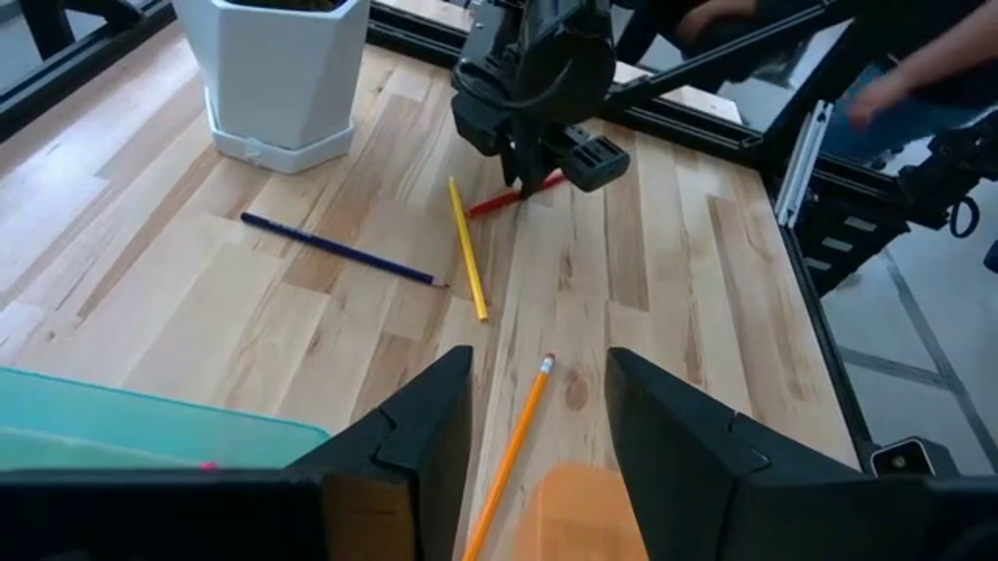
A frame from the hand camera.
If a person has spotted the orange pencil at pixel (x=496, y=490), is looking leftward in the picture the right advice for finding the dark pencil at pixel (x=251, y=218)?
yes
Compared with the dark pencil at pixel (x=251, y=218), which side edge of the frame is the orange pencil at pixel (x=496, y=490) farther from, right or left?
left
